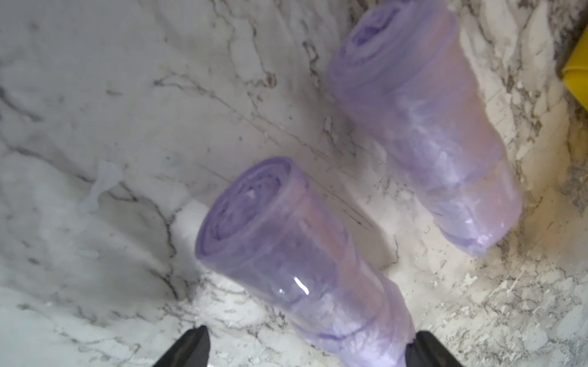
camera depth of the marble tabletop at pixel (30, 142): 3 inches
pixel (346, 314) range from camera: 4 inches
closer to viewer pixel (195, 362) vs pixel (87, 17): Pixel (87, 17)
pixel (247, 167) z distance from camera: 4 inches
